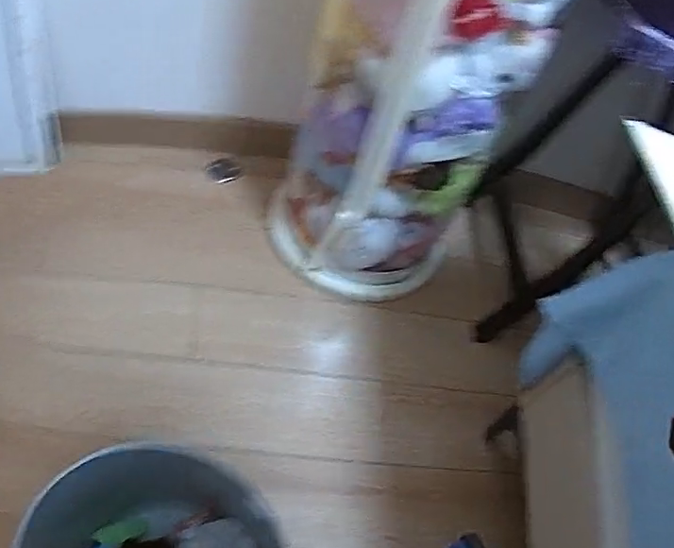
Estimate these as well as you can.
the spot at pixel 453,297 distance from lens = 920 millimetres
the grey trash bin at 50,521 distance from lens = 408 millimetres
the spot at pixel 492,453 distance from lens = 778 millimetres
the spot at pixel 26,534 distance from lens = 361 millimetres
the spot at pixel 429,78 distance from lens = 581 millimetres
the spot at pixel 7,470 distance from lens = 617 millimetres
